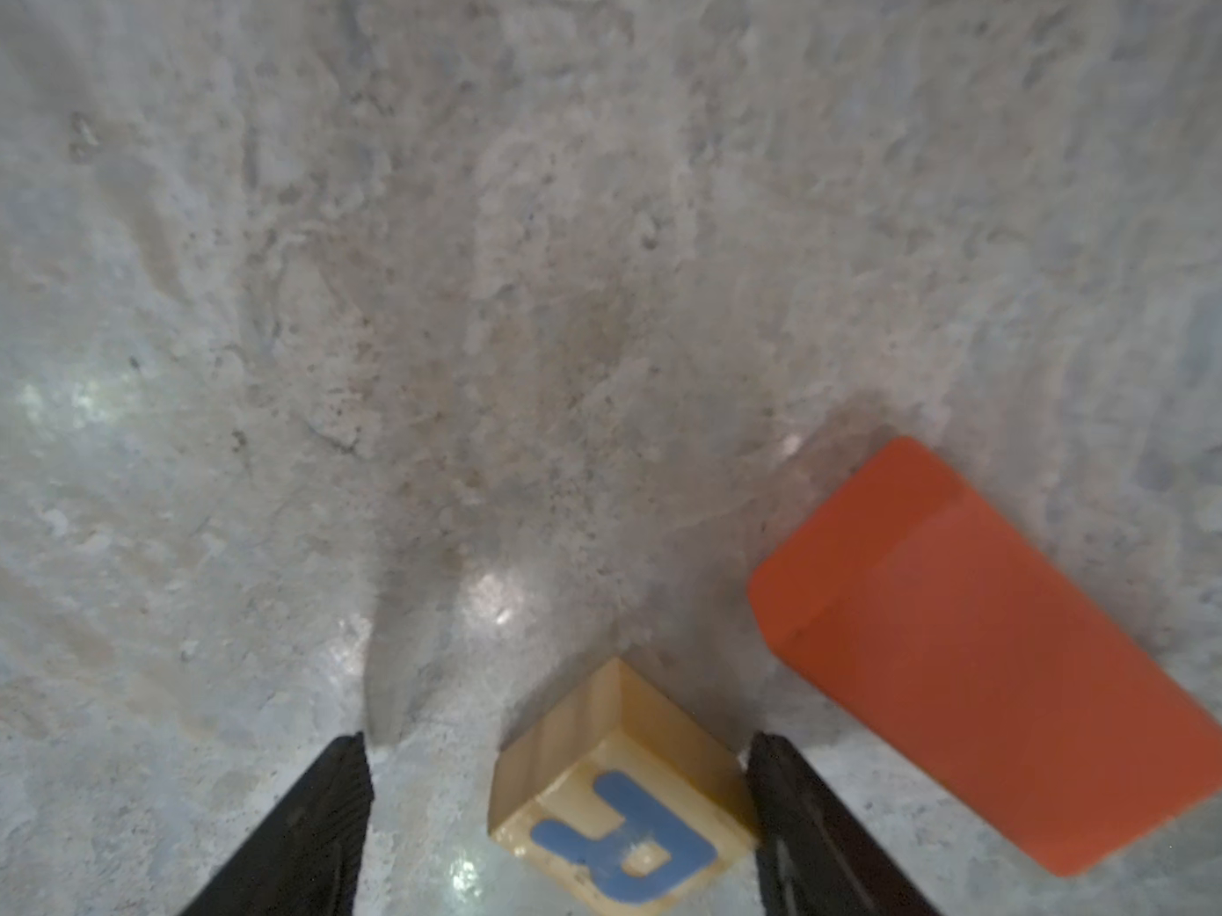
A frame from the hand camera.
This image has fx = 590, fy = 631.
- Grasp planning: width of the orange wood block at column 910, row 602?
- 2.9 centimetres
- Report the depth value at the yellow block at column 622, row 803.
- 8.5 centimetres
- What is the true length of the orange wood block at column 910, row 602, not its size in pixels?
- 6.0 centimetres
